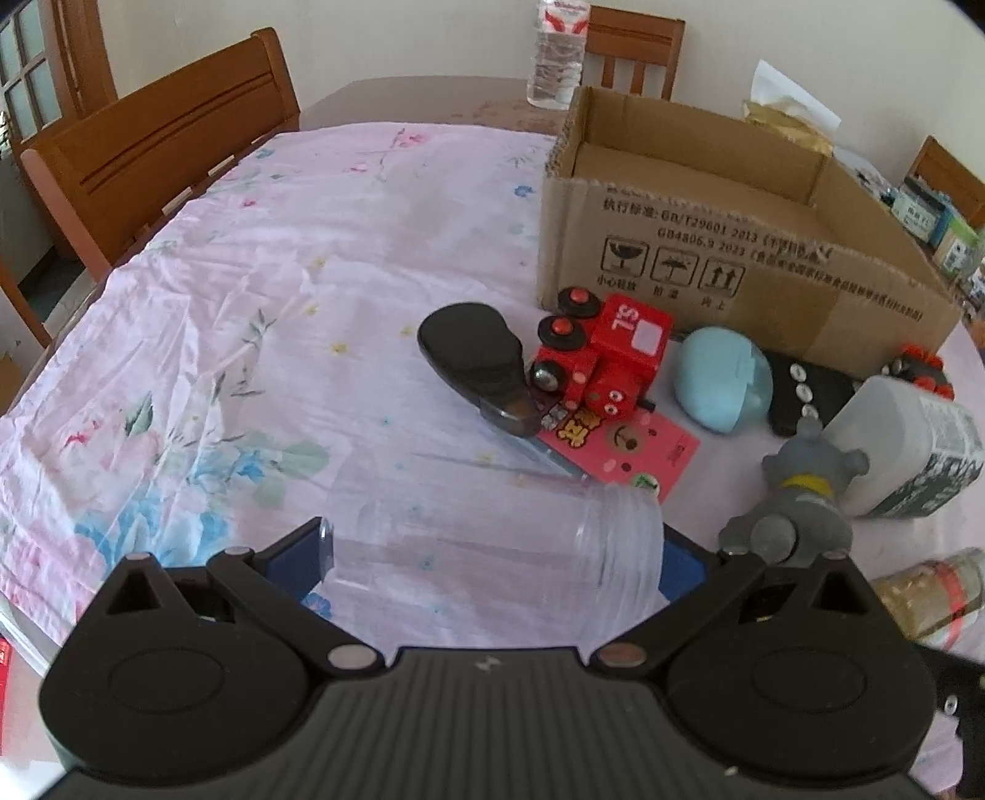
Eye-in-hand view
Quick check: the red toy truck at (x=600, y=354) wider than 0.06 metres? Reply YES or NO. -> NO
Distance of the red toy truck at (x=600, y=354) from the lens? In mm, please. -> 168
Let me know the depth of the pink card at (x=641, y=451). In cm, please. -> 17.2
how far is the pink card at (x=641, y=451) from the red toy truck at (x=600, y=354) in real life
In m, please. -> 0.041
